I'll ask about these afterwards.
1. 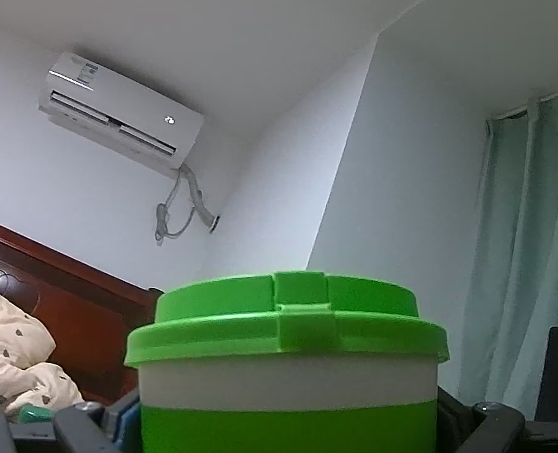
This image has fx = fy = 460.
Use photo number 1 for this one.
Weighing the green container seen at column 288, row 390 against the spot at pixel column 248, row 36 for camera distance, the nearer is the green container seen at column 288, row 390.
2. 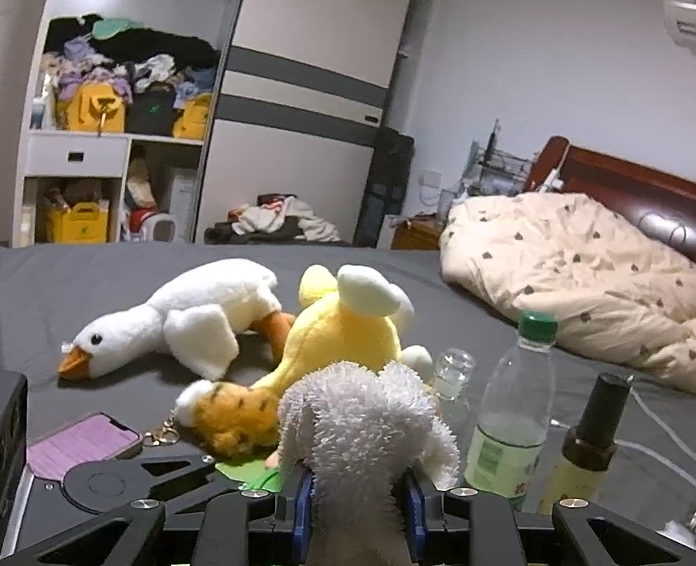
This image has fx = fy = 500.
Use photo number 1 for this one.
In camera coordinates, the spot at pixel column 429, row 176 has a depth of 1.4 meters.
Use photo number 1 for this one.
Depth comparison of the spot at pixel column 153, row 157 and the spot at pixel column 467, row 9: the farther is the spot at pixel column 153, row 157.
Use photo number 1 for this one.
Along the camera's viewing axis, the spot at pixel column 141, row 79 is 2.2 meters out.
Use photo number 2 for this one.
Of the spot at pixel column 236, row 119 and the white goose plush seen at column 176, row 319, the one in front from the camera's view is the white goose plush seen at column 176, row 319.
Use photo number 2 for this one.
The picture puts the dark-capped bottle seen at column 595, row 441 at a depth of 0.3 meters.
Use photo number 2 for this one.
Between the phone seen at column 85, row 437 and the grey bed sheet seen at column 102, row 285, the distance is 0.4 meters.
